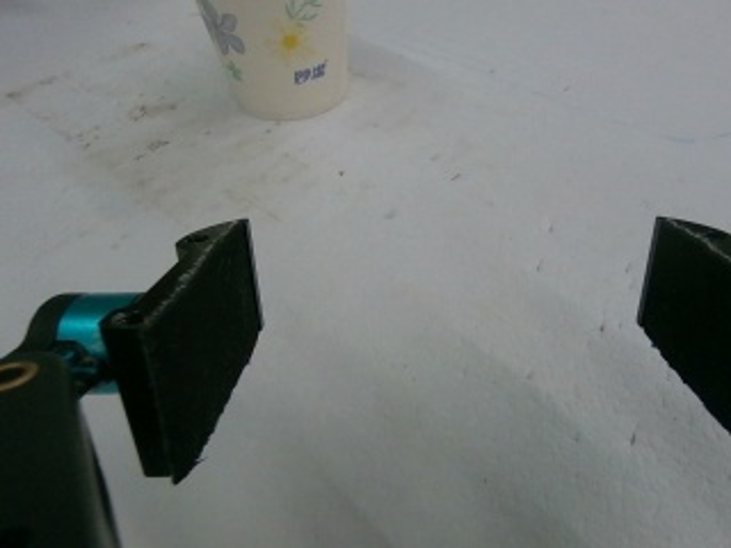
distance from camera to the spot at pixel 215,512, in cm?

about 11.3 cm

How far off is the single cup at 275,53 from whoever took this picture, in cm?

about 19.8 cm

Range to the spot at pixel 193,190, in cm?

about 19.4 cm

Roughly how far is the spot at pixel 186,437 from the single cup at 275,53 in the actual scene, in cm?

about 16.4 cm

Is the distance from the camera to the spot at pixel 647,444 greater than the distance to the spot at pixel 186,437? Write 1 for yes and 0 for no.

1

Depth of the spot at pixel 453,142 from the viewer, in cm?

about 20.0 cm

